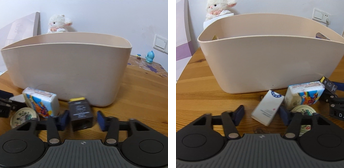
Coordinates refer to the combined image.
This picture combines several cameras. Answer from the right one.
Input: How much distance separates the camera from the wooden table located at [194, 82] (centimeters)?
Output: about 20.9cm
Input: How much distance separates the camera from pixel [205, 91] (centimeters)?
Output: about 19.1cm
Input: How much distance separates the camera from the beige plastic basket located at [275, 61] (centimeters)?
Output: about 12.4cm
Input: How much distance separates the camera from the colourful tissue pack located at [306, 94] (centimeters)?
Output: about 13.7cm
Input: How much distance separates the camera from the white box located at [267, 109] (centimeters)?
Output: about 14.5cm
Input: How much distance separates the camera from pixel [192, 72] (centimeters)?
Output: about 23.5cm
